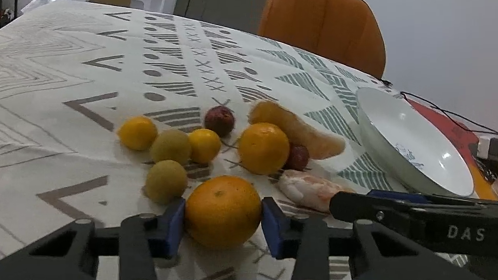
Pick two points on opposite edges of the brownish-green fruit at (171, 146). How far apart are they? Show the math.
Real size ≈ 2.6 cm
Endpoints: (152, 144), (191, 148)
Size in pixels = √((191 - 152)² + (148 - 144)²) = 39 px
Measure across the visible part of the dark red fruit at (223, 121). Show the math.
Real size ≈ 2.5 cm
Endpoints: (207, 112), (233, 128)
Size in pixels = √((233 - 207)² + (128 - 112)²) = 31 px
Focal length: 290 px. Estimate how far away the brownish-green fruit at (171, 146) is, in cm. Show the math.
Distance = focal length · real size / size in pixels = 290 · 2.6 / 39 = 19.3 cm
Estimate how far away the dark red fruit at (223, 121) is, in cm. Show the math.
Distance = focal length · real size / size in pixels = 290 · 2.5 / 31 = 23.4 cm
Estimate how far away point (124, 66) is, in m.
0.275
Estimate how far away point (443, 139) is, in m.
0.350
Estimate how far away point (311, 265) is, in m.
0.070
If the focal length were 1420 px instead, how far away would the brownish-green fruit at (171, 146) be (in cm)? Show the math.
Distance = focal length · real size / size in pixels = 1420 · 2.6 / 39 = 94.7 cm
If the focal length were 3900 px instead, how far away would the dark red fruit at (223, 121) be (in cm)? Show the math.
Distance = focal length · real size / size in pixels = 3900 · 2.5 / 31 = 314.5 cm
